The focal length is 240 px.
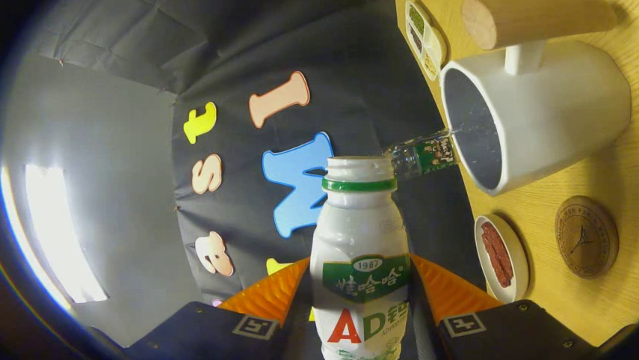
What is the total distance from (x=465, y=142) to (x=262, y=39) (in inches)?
46.19

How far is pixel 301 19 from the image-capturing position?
0.873 metres

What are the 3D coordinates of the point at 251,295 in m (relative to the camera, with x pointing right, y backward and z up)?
(-0.034, -0.100, -0.061)

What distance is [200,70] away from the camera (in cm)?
109.8

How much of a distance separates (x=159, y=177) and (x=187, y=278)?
74.2 cm

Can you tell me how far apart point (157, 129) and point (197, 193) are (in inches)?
26.53

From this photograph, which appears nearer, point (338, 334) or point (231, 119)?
point (338, 334)

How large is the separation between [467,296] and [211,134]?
128.6cm

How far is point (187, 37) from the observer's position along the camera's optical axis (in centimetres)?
86.6

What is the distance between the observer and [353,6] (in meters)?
0.816

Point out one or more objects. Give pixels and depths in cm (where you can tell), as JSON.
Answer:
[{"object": "white juice bottle", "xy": [361, 256], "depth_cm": 10.4}, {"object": "round brown coaster", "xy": [586, 236]}, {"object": "small white box", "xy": [424, 37], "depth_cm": 35.4}, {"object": "small white dish", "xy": [501, 256], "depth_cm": 27.4}, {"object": "little clear bottle", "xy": [423, 154]}, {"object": "wooden handle", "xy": [536, 20], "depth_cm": 3.2}]

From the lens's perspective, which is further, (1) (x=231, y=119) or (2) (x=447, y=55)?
(1) (x=231, y=119)

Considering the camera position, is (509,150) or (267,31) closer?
(509,150)

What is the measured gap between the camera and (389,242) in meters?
0.107

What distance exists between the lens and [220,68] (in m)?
1.083

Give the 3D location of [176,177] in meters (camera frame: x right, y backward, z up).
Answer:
(-0.863, -1.291, 0.000)

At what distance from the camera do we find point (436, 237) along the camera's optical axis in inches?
26.68

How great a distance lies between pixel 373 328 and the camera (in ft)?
0.346
